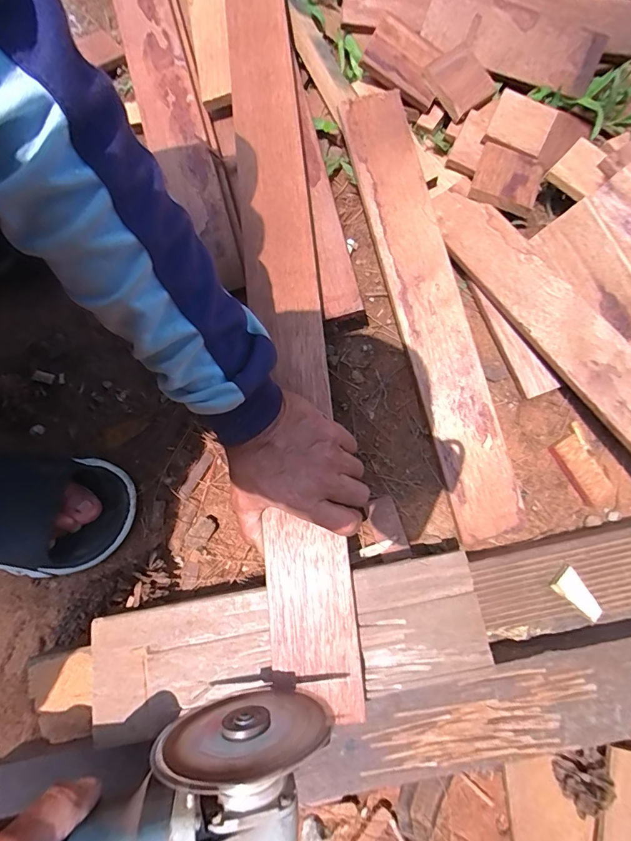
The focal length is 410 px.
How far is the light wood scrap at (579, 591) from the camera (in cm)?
33.6
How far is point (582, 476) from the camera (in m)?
0.386
